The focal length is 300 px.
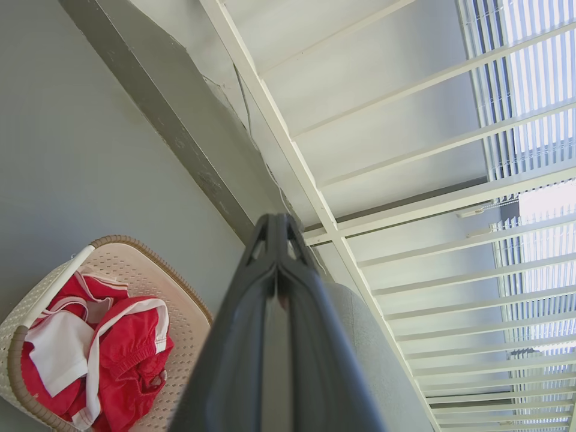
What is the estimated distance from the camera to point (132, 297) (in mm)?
431

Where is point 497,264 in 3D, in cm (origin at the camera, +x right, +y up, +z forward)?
(75.9, -17.7, 111.1)

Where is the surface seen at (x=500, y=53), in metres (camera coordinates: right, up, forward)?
(0.501, 0.383, 0.696)

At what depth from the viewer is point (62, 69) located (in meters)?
0.51

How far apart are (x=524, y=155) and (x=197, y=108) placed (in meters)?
0.93

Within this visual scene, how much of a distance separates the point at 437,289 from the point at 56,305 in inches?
49.88

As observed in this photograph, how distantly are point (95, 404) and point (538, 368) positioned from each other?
67.81 inches

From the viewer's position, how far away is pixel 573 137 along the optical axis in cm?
81.3

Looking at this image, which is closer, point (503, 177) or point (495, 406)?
point (503, 177)

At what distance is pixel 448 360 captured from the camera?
1.47 m

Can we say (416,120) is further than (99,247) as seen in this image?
Yes

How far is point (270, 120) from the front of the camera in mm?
807

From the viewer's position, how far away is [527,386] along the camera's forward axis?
1422 mm

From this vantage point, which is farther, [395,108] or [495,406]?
[495,406]

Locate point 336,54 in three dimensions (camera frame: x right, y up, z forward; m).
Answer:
(0.128, 0.432, 0.779)

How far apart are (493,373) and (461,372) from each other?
142 mm

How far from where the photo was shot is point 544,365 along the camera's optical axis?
1330mm

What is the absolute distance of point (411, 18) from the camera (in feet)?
2.34

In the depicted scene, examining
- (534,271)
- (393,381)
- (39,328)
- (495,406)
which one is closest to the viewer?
(39,328)

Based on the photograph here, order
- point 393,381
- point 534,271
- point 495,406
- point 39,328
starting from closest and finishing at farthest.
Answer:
point 39,328, point 393,381, point 534,271, point 495,406

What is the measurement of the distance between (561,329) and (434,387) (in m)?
0.69

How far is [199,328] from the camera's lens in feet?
1.67

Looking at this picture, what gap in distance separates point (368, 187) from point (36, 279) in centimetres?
92.7
